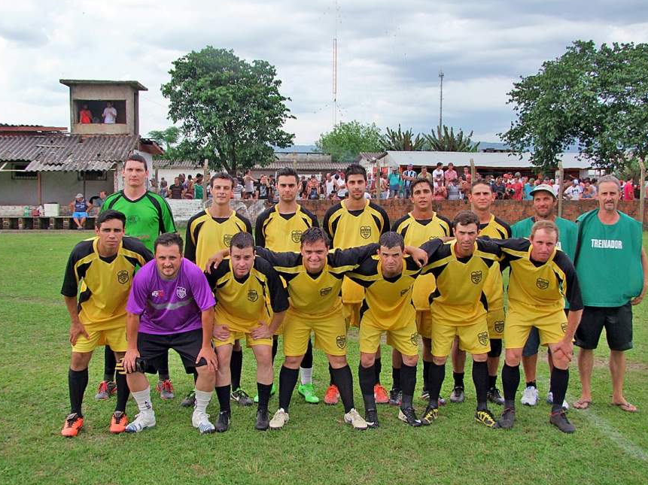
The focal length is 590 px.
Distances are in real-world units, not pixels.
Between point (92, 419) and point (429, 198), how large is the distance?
148 inches

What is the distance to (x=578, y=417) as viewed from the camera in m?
5.34

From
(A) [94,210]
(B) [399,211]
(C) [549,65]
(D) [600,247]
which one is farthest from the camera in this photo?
(C) [549,65]

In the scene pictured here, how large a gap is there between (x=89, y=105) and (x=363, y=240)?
29.1 metres

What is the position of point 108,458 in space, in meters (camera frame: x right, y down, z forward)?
(-1.62, 1.63, 4.46)

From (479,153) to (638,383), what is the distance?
140 ft

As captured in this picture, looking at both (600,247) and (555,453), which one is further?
(600,247)

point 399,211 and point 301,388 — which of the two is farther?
point 399,211

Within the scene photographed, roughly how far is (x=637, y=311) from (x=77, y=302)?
8.68 m

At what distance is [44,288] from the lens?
11.6 m

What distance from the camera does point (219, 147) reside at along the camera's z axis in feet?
92.7

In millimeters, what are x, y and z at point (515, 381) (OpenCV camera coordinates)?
(1689, 1230, 5215)

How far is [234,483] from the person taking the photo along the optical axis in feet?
13.3

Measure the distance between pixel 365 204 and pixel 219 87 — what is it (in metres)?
22.7

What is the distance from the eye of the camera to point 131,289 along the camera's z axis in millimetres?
5031

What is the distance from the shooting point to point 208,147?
1099 inches

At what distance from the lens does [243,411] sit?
18.0 feet

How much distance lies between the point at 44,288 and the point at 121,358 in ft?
24.0

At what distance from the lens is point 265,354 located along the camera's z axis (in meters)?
5.24

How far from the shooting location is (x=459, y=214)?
5110 millimetres

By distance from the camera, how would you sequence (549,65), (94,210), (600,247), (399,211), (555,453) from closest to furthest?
(555,453), (600,247), (399,211), (94,210), (549,65)

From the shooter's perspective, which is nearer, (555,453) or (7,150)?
(555,453)

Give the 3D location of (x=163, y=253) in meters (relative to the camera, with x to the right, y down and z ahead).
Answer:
(-1.31, 0.09, 4.81)
